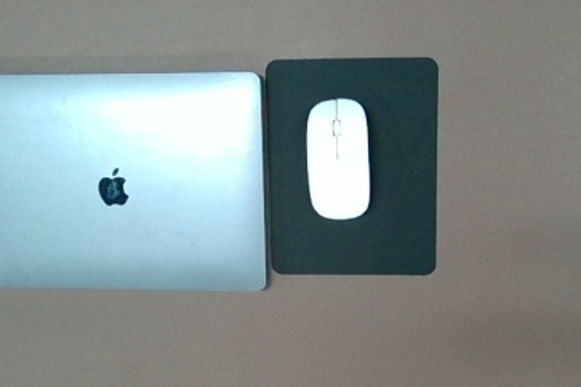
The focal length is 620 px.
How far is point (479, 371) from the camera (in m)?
0.631
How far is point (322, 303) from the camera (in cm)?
62.7
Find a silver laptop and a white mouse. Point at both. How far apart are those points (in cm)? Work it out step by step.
Silver laptop: at (114, 181), depth ~ 60.7 cm
White mouse: at (338, 122), depth ~ 58.7 cm
Gap across the image ~ 22.7 cm
Depth gap = 60.7 - 58.7 = 2.0 cm
Straight-line distance = sqrt(gap across the image**2 + depth gap**2) = sqrt(22.7**2 + 2.0**2) = 22.8 cm
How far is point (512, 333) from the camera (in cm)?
62.2
